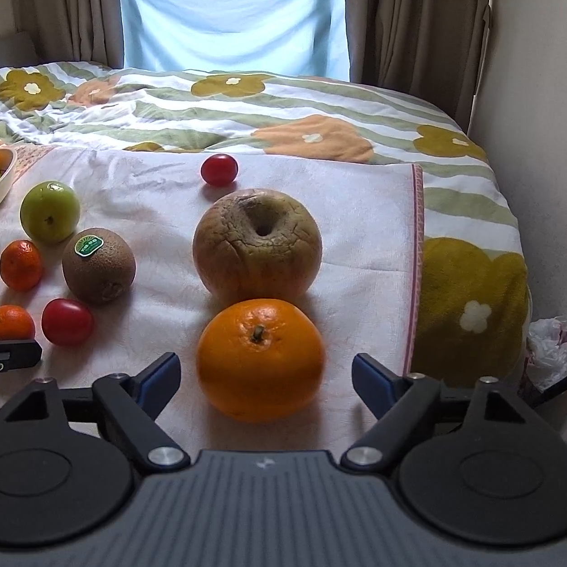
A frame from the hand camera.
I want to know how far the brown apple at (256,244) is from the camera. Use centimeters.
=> 16.7 cm.
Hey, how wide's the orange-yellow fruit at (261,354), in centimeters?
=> 5.1 cm.
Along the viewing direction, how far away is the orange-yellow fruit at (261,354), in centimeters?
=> 12.1 cm.
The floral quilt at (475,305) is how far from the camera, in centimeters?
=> 42.1 cm.
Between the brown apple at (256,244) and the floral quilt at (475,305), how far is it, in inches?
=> 16.0 in.
